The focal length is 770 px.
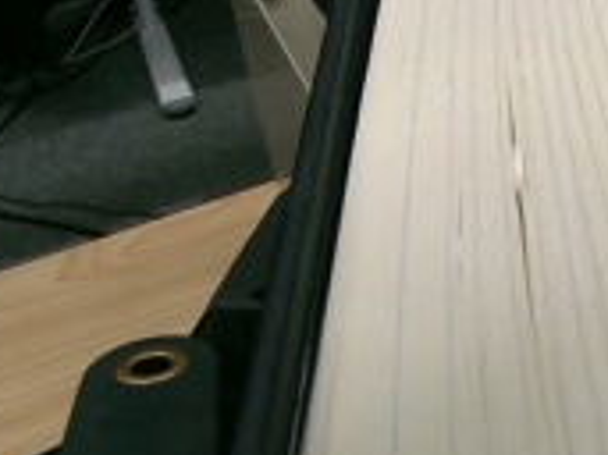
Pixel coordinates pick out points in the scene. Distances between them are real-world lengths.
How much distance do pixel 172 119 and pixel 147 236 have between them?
1317 mm

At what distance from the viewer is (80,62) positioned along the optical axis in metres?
1.905

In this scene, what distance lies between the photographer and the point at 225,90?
1742mm

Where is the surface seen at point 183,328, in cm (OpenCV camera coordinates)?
(-4.9, 4.3, 34.3)

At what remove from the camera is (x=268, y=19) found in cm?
23.0

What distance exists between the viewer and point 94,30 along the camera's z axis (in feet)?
6.574

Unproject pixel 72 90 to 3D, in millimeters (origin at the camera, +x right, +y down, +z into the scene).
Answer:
(-481, -293, 1817)

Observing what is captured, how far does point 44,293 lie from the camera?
37.6 centimetres

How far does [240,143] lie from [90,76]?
0.463 metres

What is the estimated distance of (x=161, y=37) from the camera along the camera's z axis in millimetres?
1902

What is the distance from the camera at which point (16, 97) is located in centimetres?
182.0

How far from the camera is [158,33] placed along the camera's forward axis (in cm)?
190.8

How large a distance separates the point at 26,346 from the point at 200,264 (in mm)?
78

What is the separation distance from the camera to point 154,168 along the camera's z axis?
1.560 metres

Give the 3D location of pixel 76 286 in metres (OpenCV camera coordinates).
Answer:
(-0.099, 0.027, 0.375)
